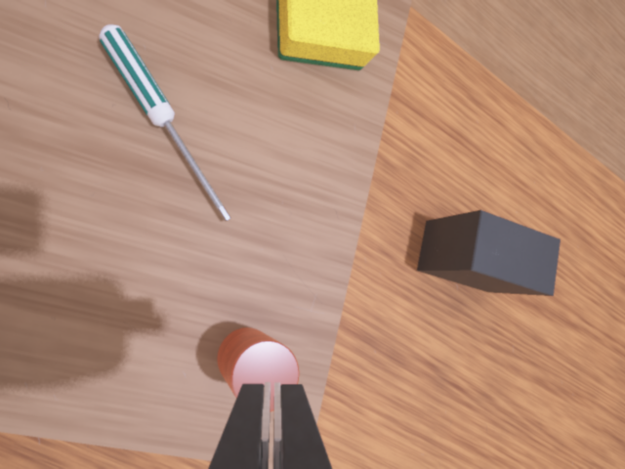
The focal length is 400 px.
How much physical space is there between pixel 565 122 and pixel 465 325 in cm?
123.2

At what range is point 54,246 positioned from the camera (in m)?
0.234

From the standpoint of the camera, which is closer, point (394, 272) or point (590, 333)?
point (394, 272)

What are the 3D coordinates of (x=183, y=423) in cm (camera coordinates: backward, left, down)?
(-25.2, 8.3, 12.2)

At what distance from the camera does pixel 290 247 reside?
28.9cm

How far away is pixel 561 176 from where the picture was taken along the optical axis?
15.53 inches

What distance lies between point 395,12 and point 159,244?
27.3cm

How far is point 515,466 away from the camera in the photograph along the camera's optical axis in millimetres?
343

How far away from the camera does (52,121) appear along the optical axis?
0.788ft

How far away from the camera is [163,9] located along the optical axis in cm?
27.2

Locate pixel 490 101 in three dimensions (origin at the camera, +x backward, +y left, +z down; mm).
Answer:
(-372, -161, -121)

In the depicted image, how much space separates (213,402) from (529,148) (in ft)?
1.150

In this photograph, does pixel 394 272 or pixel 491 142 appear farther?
pixel 491 142

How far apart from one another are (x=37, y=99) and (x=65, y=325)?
14.2 centimetres

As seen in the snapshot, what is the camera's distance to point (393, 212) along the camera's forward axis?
0.324 m

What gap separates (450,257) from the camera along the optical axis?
293 mm
